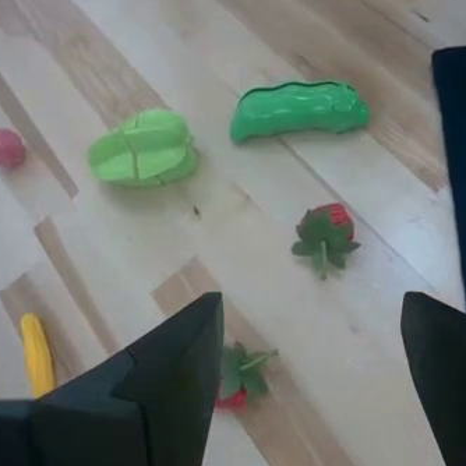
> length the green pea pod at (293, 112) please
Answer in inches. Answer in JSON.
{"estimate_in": 3.4}
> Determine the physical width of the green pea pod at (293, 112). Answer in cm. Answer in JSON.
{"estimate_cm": 3.2}
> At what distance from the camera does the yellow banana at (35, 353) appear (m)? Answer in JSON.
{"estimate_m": 0.283}
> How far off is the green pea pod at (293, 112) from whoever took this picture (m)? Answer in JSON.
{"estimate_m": 0.294}
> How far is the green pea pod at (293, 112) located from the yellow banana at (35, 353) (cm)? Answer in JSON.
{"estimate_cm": 22.4}
